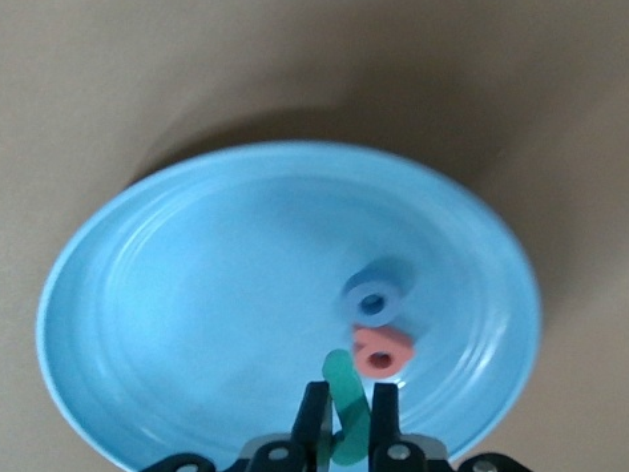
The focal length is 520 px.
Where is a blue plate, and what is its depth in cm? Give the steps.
Location: (194, 305)
Endpoints: (39, 314), (536, 291)
Size in pixels = sqrt((536 - 39)**2 + (314 - 291)**2) = 498 px
Physical size ~ 18.4 cm
Depth = focal length * physical size / size in pixels = 520 * 18.4 / 498 = 19.2 cm
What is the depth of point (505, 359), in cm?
23.2
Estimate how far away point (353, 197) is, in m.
0.193
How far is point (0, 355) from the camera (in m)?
0.218
